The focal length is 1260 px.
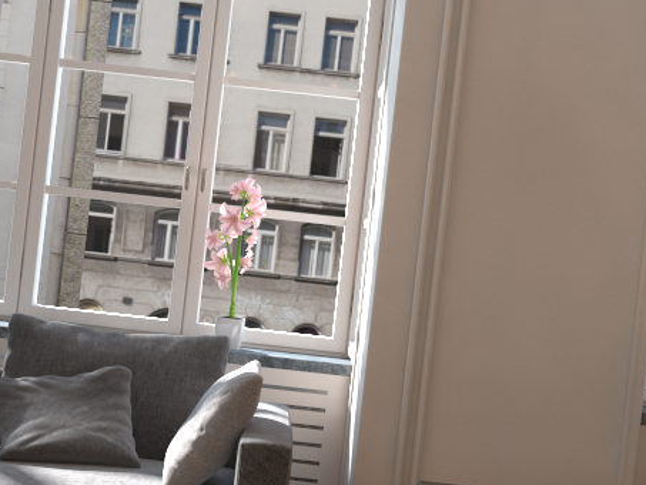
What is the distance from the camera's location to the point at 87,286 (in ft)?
196

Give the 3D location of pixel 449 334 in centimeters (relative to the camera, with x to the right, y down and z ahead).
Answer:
(43, 31, 430)

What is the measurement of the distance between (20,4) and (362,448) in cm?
5862

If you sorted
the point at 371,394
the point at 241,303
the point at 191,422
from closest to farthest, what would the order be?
1. the point at 191,422
2. the point at 371,394
3. the point at 241,303

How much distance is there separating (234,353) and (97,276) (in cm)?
5595

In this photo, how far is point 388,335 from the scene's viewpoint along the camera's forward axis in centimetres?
429

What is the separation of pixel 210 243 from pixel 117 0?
188 feet

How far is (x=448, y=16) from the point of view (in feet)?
14.0

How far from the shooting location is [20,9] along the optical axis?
196 ft

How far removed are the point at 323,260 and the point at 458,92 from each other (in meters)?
54.3

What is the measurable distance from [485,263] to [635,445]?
0.79 metres

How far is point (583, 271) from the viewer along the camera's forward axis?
4316 millimetres

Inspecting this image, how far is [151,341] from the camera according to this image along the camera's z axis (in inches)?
182

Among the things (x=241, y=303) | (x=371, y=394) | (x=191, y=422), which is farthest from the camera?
(x=241, y=303)

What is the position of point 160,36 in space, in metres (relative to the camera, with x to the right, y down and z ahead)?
(-7.81, -9.89, 60.29)

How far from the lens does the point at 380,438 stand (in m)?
4.29

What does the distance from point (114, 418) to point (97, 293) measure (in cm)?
5640

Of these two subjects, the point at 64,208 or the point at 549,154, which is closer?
the point at 549,154

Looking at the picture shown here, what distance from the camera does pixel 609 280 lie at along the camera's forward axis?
14.2ft

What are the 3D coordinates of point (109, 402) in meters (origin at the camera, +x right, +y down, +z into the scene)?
(-0.75, 0.56, 4.36)

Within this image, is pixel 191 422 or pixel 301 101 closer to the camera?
pixel 191 422

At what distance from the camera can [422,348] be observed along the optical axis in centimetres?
430

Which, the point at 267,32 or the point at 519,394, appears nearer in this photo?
the point at 519,394
